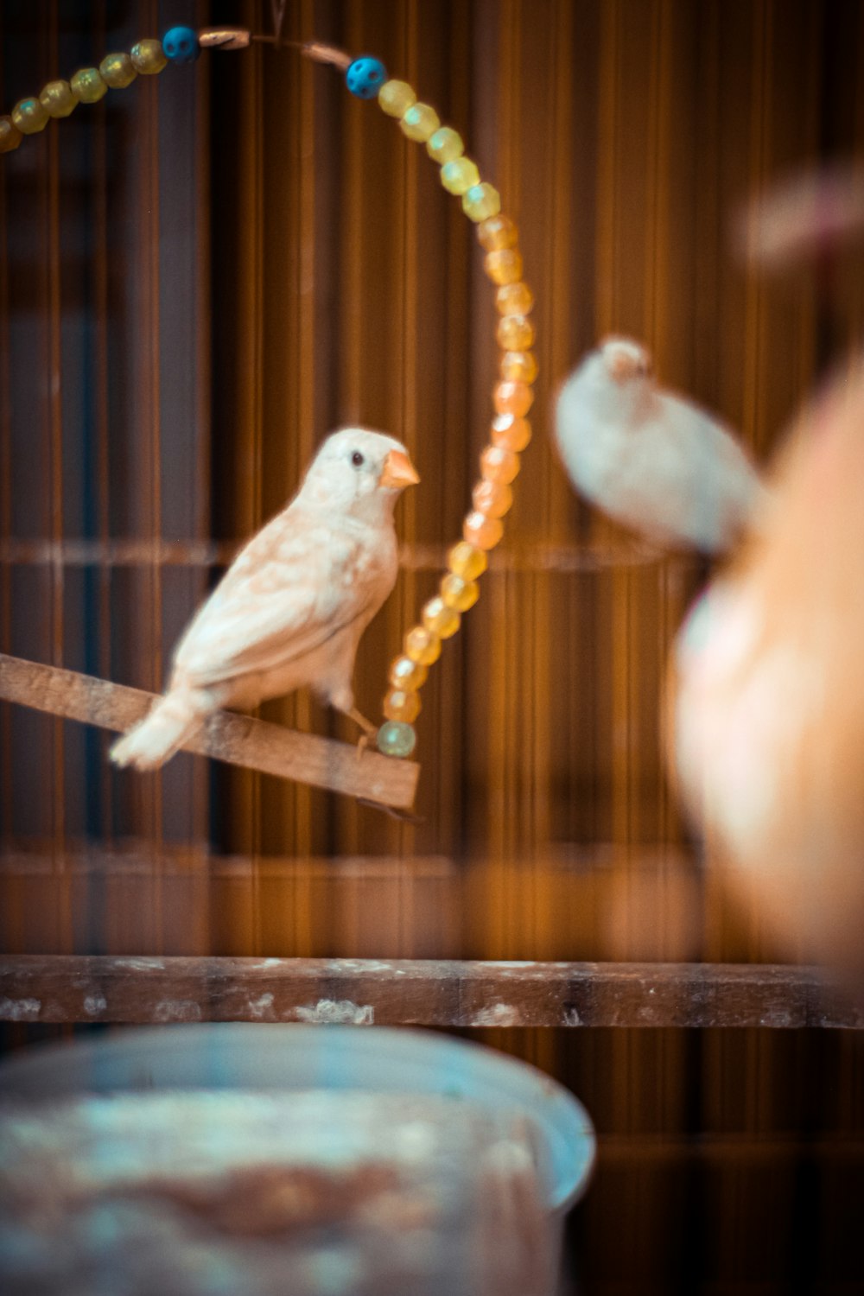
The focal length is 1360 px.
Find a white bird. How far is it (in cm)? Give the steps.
Location: (289, 599)
Edges: (152, 767), (406, 451)
Apparent size = sqrt((406 - 152)^2 + (767 - 451)^2) = 405 px
Physical size ≈ 10.2 cm
Depth = focal length * physical size / apparent size = 1360 * 10.2 / 405 = 34.3 cm
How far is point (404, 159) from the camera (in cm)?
34.7
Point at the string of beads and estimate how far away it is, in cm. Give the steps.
Location: (501, 399)
Edges: (409, 752), (434, 109)
Apparent size = sqrt((434 - 409)^2 + (752 - 109)^2) = 643 px
Physical size ≈ 16.5 cm
Depth = focal length * physical size / apparent size = 1360 * 16.5 / 643 = 34.9 cm
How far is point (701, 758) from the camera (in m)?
0.35
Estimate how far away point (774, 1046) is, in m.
0.35
